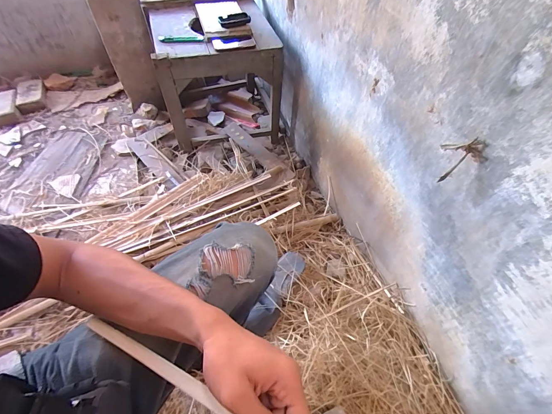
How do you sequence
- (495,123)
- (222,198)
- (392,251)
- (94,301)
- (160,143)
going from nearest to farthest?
1. (94,301)
2. (495,123)
3. (392,251)
4. (222,198)
5. (160,143)

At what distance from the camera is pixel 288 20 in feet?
3.326

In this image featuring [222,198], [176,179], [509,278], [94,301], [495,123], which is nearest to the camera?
[94,301]

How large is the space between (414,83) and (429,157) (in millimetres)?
145

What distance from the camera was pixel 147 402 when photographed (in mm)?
406

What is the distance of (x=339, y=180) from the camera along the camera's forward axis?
100.8 centimetres

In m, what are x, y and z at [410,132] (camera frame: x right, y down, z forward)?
(0.280, -0.154, 0.600)

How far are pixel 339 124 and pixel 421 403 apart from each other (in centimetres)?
75.3

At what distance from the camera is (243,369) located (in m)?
0.268

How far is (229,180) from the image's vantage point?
1097 mm

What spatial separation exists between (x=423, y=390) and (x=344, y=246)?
1.393 ft

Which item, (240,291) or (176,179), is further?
(176,179)

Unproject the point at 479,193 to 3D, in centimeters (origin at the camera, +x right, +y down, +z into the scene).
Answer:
(34.3, -2.3, 48.6)

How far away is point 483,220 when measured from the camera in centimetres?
49.1

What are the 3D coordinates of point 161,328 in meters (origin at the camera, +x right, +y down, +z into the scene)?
(-0.127, 0.135, 0.336)

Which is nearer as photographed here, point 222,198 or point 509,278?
point 509,278

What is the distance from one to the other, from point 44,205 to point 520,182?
52.72 inches

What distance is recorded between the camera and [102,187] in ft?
3.742

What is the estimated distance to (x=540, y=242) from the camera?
414mm

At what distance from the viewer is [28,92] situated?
57.45 inches

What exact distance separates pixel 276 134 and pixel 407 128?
2.537 ft

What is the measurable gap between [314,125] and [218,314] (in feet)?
2.812
